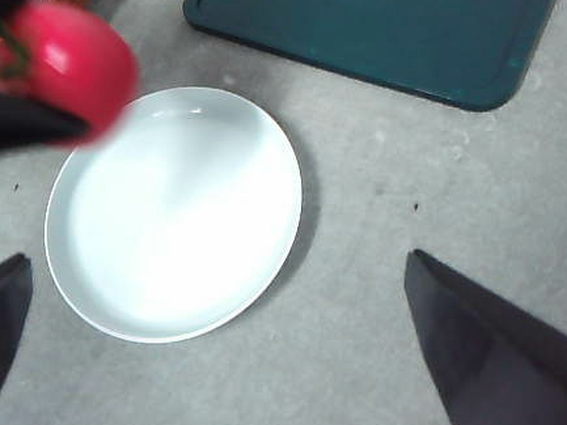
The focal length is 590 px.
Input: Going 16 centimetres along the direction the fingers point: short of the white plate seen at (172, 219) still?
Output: yes
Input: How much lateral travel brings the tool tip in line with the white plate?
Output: left by 3.3 centimetres
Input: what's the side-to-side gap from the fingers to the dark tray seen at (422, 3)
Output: right by 15.2 centimetres
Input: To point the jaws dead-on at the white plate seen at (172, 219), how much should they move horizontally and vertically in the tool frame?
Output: left by 3.3 centimetres and down by 13.6 centimetres
